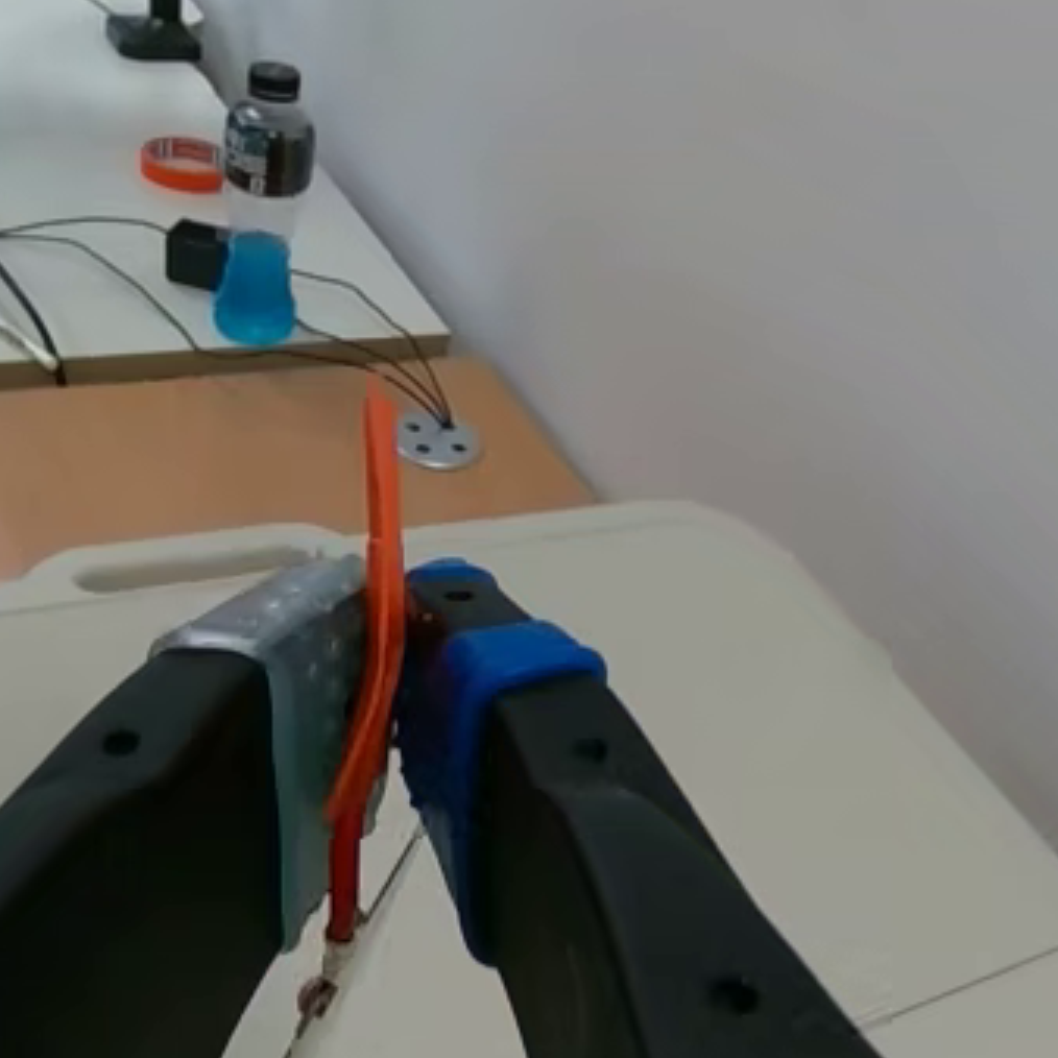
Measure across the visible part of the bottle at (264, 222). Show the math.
Actual span: about 22.3 cm
Edges: (257, 346), (275, 64)
Span in pixels = sqrt((275 - 257)^2 + (346 - 64)^2) = 283 px
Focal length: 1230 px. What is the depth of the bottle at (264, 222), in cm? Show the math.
Depth = focal length * actual span / span in pixels = 1230 * 22.3 / 283 = 96.9 cm
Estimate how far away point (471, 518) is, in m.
0.921
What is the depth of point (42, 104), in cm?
127.4
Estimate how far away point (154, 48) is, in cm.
144.0
